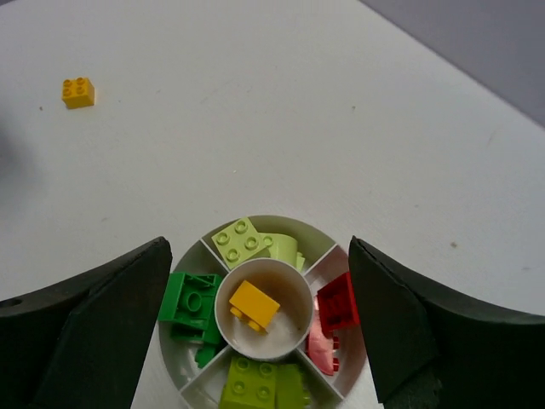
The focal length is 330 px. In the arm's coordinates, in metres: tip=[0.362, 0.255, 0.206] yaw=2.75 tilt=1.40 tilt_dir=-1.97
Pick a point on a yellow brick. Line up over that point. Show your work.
Yellow brick: pixel (78, 91)
Spot straight below the gripper: (261, 295)
Error right in the picture: about -0.238 m
Error up in the picture: about 0.272 m
Picture right, in the arm's axes = (cos(yaw), sin(yaw)) = (cos(2.75), sin(2.75)) = (-0.924, 0.382)
Picture up, in the arm's axes = (-sin(yaw), cos(yaw)) = (-0.382, -0.924)
Move = error right * picture right + error up * picture up = -0.238 * (-0.924, 0.382) + 0.272 * (-0.382, -0.924) = (0.116, -0.342) m
Target = tip + move = (0.362, 0.255) + (0.116, -0.342) = (0.478, -0.087) m
Length of the move = sqrt(0.116^2 + (-0.342)^2) = 0.361 m
Already lined up (within 0.02 m)? 0.361 >= 0.02, so no
